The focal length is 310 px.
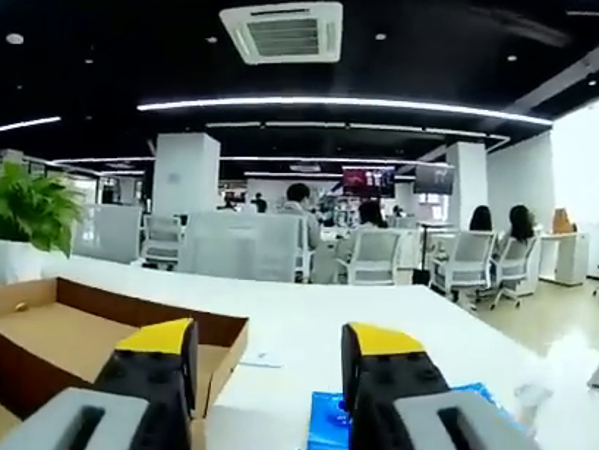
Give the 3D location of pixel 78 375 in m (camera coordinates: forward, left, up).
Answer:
(0.184, 0.174, -0.134)

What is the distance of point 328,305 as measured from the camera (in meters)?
0.83

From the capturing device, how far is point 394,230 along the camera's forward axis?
2.73 metres

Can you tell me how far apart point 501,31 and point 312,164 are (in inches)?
127.60

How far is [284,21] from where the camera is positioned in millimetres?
2033

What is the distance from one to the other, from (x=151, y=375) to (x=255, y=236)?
3.656 feet

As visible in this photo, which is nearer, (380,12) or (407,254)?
(380,12)

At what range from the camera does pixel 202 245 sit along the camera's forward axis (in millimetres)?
1164

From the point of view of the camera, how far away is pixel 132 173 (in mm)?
4368

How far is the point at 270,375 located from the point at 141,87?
13.018 ft

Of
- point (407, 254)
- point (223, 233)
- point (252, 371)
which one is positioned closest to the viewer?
point (252, 371)

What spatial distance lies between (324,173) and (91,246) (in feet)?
11.60

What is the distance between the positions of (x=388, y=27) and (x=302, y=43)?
2.936 feet

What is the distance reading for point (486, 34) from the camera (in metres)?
2.30

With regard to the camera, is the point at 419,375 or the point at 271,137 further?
the point at 271,137

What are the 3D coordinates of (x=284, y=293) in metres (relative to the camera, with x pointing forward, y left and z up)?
(0.935, 0.041, -0.212)

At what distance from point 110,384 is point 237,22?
2577 millimetres

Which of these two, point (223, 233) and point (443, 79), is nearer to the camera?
point (223, 233)

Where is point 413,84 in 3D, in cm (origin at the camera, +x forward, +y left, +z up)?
(352.4, -154.2, 175.8)

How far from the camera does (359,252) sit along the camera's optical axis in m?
2.74

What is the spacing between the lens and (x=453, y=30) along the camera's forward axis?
91.81 inches

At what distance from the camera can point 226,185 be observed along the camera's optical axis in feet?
14.95

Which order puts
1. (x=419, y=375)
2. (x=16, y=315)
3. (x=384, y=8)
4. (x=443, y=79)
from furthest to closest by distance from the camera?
(x=443, y=79) > (x=384, y=8) > (x=16, y=315) > (x=419, y=375)
